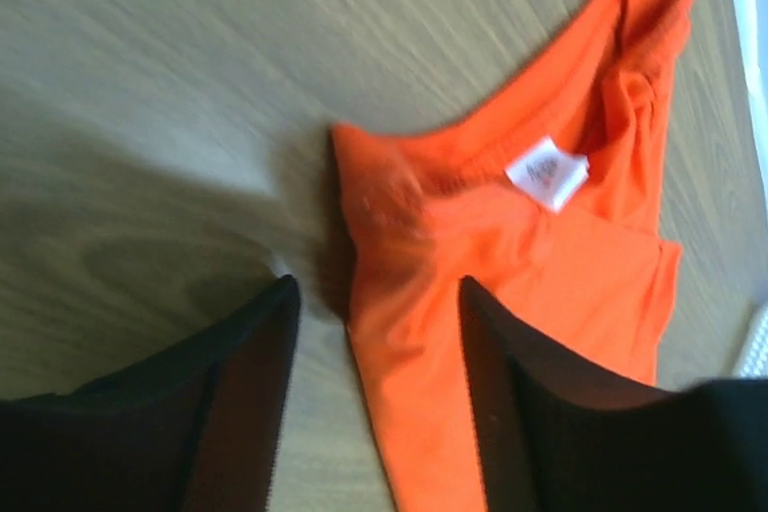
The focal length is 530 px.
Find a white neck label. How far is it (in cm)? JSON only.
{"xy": [547, 172], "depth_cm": 20.7}
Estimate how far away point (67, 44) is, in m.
0.101
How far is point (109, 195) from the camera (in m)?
0.113
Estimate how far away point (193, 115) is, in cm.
12.2
